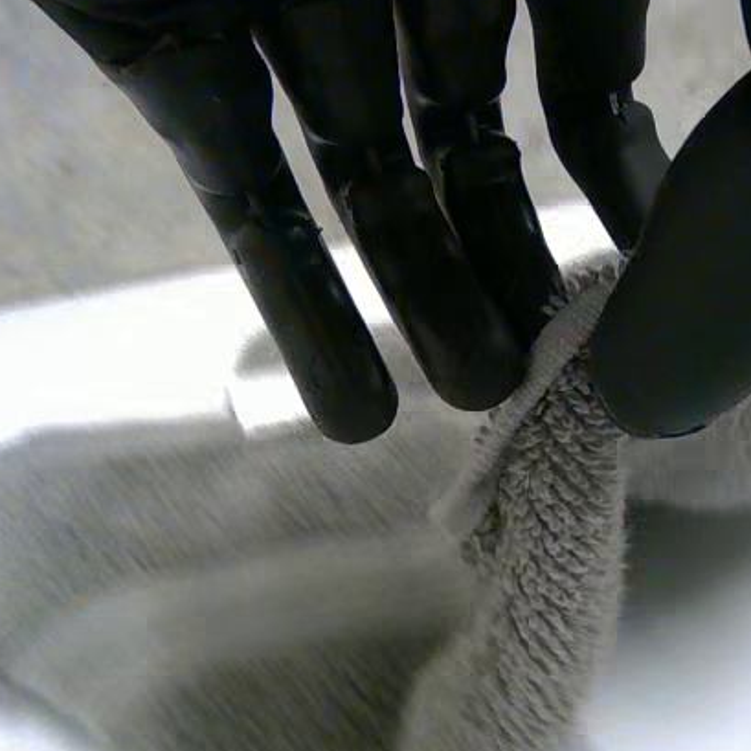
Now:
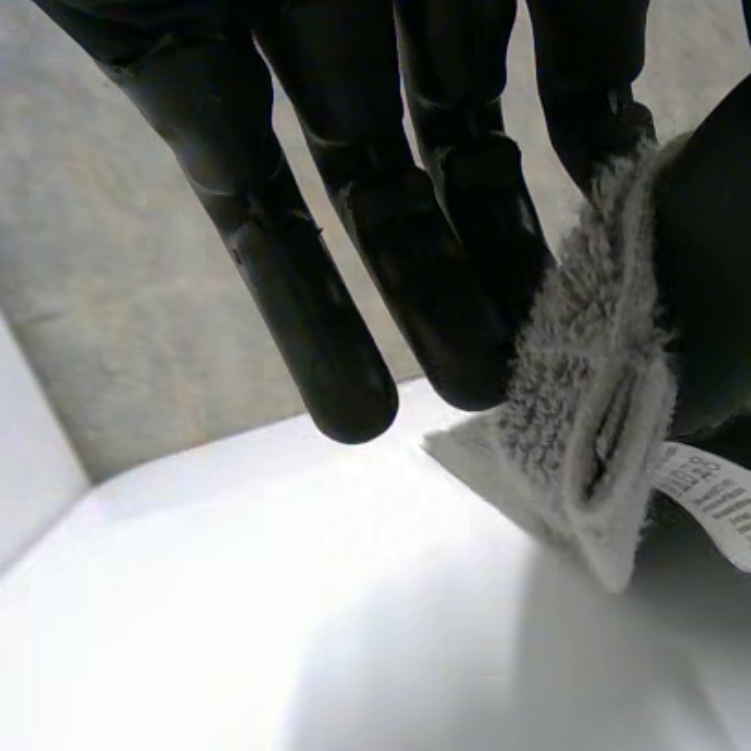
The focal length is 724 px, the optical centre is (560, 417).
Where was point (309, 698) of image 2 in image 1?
out of view
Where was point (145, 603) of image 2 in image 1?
out of view
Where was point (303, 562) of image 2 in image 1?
out of view
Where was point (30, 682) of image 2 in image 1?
out of view
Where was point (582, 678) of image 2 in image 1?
out of view
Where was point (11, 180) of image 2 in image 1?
out of view
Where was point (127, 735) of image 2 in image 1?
out of view
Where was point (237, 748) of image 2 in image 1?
out of view
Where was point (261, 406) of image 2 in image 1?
out of view
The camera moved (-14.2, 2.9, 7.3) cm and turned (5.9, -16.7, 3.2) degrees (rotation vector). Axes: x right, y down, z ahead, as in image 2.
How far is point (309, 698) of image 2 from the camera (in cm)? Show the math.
In image 1: out of view, so can't triangulate
Depth by eye ≈ 25.1 cm
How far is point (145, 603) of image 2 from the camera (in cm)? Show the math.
In image 1: out of view, so can't triangulate
Depth by eye ≈ 36.1 cm
